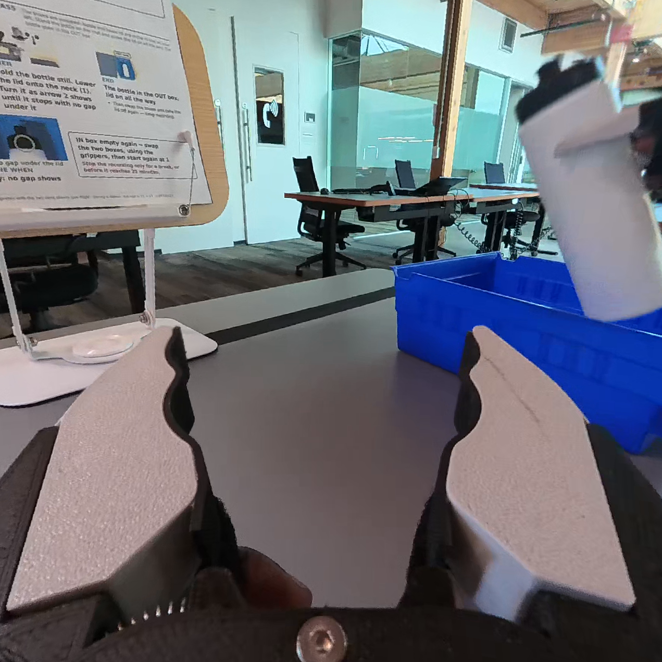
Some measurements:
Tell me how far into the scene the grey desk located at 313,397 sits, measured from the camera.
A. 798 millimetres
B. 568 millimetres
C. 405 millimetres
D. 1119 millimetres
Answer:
C
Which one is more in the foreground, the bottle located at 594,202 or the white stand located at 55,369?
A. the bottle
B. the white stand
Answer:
A
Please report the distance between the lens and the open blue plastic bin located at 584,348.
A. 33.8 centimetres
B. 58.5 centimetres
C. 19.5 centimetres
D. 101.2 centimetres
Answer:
A
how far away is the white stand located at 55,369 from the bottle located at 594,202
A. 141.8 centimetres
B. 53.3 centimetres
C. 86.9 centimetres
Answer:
B
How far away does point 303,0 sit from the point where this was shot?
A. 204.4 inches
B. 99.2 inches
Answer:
A
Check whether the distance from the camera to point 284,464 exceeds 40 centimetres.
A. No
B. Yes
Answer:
A
